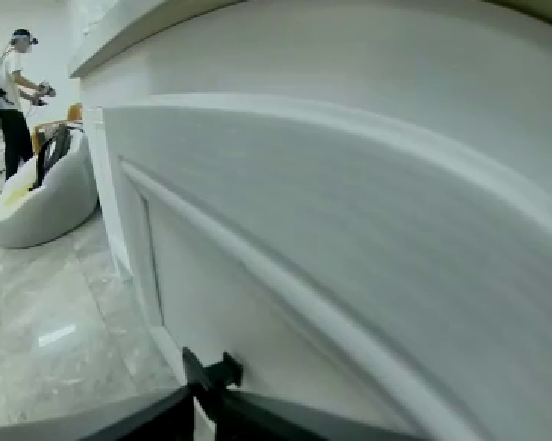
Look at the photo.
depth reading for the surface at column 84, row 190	110.0 centimeters
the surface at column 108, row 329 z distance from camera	59.0 centimeters
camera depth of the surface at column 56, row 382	36.7 centimeters
